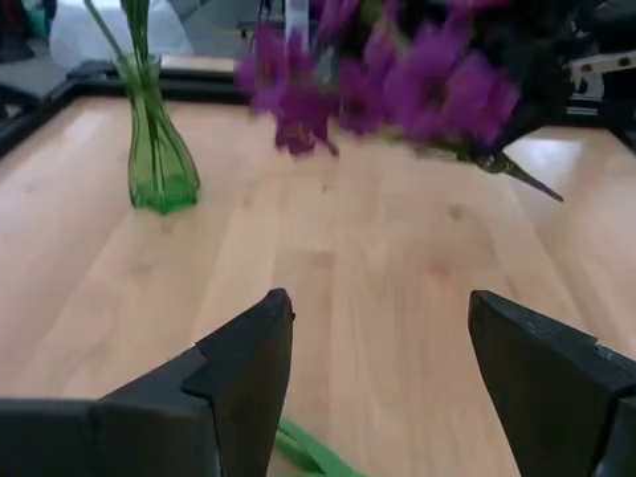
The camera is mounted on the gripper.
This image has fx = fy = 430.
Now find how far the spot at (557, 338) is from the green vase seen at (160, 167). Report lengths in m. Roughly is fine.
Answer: 0.37
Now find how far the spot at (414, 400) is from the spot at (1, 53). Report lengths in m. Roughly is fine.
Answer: 3.84
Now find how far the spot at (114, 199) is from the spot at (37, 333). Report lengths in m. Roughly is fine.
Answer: 0.16
